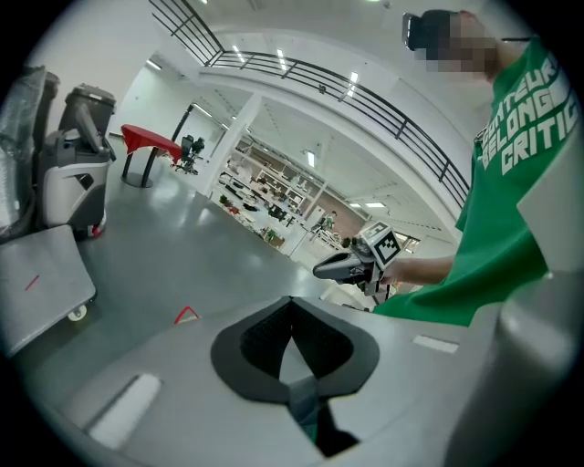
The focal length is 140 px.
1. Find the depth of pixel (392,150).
1.80 m
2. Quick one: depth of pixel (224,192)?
2.74 m
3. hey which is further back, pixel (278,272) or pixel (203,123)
pixel (203,123)
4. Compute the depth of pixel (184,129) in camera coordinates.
5.15 m
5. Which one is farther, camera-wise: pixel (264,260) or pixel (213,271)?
pixel (264,260)
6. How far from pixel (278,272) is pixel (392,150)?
2.72 m
